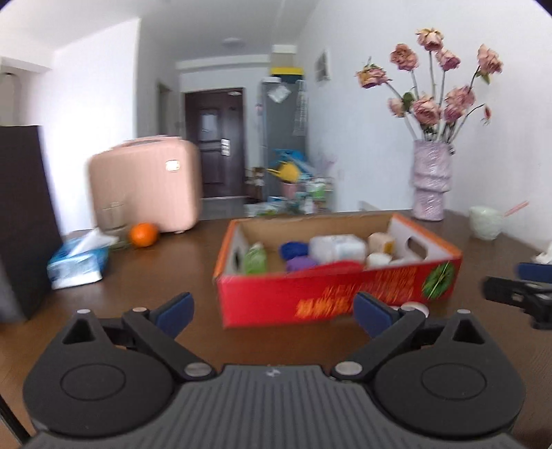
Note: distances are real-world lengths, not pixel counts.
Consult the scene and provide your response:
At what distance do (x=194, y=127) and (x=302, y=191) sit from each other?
3183 millimetres

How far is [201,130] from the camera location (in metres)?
4.55

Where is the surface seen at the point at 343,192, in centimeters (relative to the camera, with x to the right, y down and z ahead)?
(56.7, -31.6, 204.6)

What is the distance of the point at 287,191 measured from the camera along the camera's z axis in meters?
2.97

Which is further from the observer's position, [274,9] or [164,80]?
[164,80]

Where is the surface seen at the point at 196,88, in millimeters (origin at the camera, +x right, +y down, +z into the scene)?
(-1498, -2744, 4253)

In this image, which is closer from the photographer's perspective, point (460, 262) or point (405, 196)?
point (460, 262)

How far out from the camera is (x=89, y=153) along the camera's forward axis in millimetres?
2337

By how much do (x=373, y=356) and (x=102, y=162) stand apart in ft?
2.28

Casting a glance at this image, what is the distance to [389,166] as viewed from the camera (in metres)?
1.31

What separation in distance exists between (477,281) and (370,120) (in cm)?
138.2

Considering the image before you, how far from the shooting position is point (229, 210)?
4.09 m

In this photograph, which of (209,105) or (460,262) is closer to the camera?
(460,262)

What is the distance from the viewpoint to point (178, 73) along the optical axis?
395.7cm

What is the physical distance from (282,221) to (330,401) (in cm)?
44.8

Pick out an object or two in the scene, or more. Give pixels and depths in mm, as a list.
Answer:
- tabletop [166,276]: 423 mm
- cardboard box [340,273]: 277 mm

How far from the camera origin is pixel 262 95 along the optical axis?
2.91 metres

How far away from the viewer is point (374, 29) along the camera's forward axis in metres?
1.11
